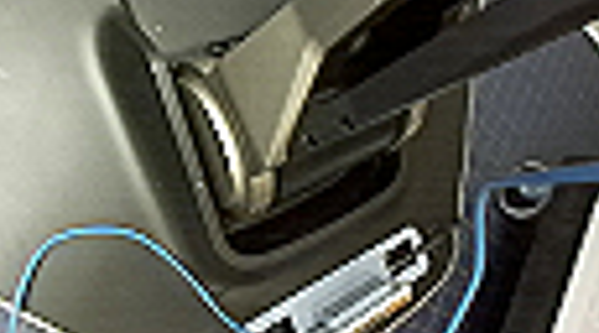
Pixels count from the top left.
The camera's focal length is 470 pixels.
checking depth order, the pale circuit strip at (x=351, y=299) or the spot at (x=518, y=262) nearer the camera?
pale circuit strip at (x=351, y=299)

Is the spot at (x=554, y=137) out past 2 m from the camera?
Nope

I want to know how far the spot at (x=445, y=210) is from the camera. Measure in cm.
51.3

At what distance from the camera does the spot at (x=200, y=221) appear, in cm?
35.2

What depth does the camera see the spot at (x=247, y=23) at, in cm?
43.8

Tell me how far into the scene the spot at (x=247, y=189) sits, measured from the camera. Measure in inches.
12.4

